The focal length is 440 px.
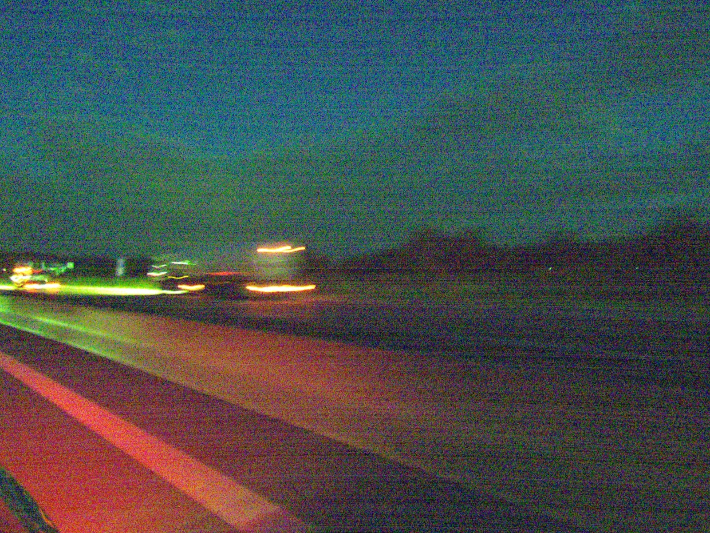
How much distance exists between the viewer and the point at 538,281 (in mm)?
25476

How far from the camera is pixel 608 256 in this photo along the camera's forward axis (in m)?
26.3

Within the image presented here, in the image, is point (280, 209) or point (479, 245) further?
point (479, 245)

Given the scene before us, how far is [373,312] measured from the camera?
17952 millimetres

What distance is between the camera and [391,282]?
1268 inches

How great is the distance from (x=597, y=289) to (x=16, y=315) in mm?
24386

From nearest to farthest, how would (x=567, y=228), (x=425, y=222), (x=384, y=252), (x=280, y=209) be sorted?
(x=280, y=209)
(x=567, y=228)
(x=425, y=222)
(x=384, y=252)

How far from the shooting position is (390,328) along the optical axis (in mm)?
12919

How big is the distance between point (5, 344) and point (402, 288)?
77.0 ft

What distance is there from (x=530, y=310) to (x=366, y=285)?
16361 millimetres

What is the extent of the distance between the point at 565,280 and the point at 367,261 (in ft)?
64.5

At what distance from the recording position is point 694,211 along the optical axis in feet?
85.1

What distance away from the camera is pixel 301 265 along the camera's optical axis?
23928 mm

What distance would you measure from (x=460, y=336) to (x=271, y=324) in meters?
6.33

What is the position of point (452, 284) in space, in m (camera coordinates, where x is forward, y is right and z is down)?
(28.39, 6.29, 1.14)

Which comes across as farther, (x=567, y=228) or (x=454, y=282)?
(x=567, y=228)

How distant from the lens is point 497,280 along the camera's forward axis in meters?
27.1

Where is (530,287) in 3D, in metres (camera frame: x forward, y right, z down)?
(25.07, 9.96, 1.13)

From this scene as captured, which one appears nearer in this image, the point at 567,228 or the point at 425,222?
the point at 567,228

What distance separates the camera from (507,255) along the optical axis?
33.9 m

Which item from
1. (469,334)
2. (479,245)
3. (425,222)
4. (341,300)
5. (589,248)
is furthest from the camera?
(425,222)

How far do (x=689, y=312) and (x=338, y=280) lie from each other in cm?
2411

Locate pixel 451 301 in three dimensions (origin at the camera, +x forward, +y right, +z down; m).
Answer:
(24.18, 5.26, 1.85)
